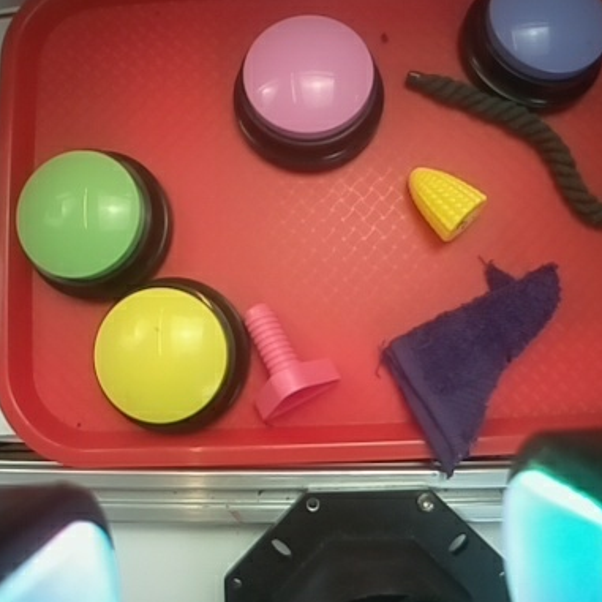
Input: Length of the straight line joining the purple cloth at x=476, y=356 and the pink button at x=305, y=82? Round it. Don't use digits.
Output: Seven inches.
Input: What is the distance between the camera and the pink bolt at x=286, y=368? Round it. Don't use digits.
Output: Ten inches.
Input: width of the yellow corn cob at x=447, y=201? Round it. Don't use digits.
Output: One inch.
